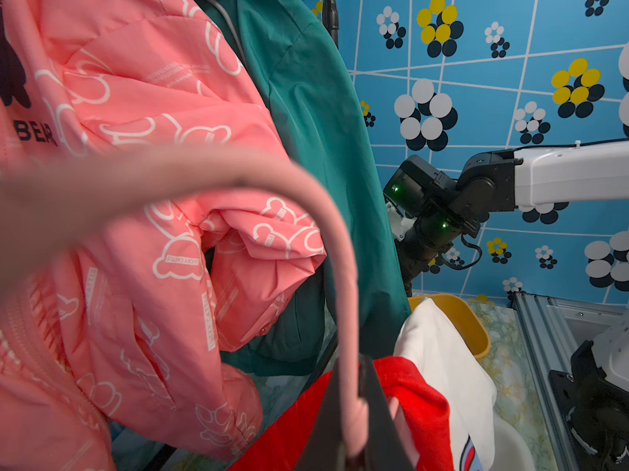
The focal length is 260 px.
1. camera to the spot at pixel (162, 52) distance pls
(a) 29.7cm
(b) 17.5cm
(b)
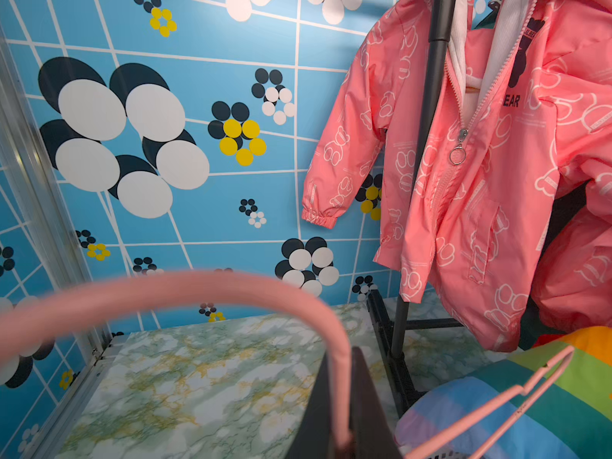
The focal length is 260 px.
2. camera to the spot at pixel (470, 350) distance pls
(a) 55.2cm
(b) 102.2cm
(a)
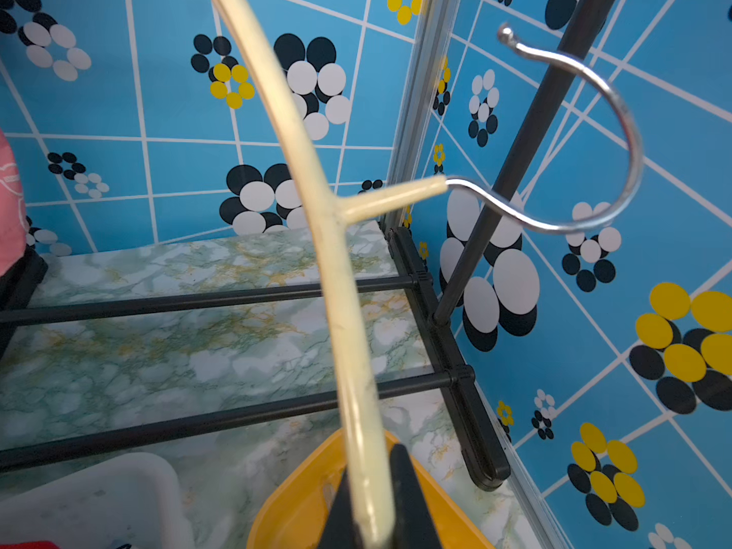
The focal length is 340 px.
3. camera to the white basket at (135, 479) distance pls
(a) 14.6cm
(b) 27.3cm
(b)
